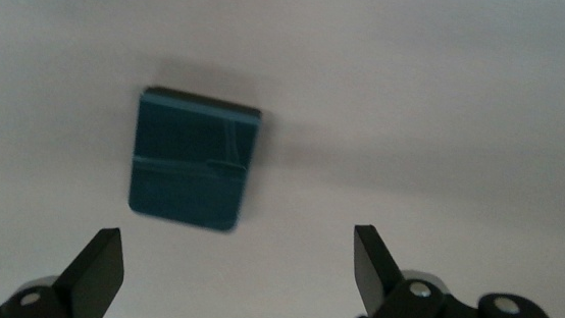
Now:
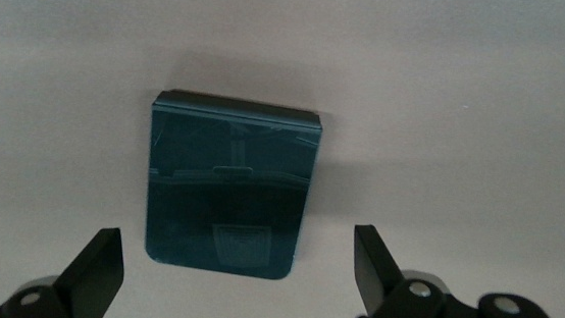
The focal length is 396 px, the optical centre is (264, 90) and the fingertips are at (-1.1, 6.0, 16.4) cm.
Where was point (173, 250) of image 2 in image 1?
[149, 205]
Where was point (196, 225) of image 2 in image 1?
[170, 189]
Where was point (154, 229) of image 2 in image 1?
[137, 191]
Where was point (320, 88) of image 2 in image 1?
[272, 91]
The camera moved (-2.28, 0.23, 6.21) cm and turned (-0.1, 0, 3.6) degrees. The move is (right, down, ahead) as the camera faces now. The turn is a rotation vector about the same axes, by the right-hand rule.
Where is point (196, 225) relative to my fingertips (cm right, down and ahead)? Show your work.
In image 1: (170, 189)
Lens distortion: small
With the camera's turn undone = (170, 189) rotated by (0.1, 0, -3.6) degrees = (176, 194)
Shift in y = 194 - 225 = -31 px
Pixels from centre = 194 - 90 = 104 px
Depth = (focal length · move down - pixels from centre · move ahead) / shift = (396 · 0.23 - 104 · 6.21) / (-31) = (91.08 - 645.84) / (-31) = -554.76 / (-31) = 17.9 cm
Right of the camera = (x - centre x) · depth / focal length = (196 - 264) · 17.9 / 396 = -3.1 cm
Down from the camera = (y - centre y) · depth / focal length = (225 - 90) · 17.9 / 396 = 6.1 cm
From the fingertips = (right, down, depth) - fingertips = (-3.1, 6.1, 17.9) - (-1.1, 6.0, 16.4) = (-2.0, 0.1, 1.5) cm
Would the fingertips close on that exact spot? no
